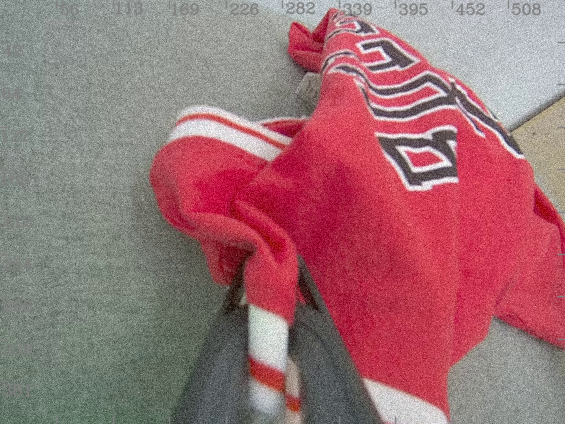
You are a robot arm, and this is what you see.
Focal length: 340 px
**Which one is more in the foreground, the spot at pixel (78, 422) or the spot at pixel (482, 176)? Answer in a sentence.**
The spot at pixel (78, 422) is in front.

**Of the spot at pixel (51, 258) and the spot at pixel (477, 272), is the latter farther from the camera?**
Yes.

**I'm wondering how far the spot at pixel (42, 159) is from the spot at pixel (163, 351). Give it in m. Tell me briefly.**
Straight line: 0.078 m.

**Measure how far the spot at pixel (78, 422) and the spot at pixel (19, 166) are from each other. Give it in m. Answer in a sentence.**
I'd say 0.081 m.

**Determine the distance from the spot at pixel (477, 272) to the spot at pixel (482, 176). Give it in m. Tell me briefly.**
About 0.043 m, straight-line.

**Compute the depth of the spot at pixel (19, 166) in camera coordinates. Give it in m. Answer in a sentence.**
I'd estimate 0.105 m.

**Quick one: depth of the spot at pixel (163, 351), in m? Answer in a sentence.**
The spot at pixel (163, 351) sits about 0.100 m away.

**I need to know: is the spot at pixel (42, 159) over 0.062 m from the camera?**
Yes.

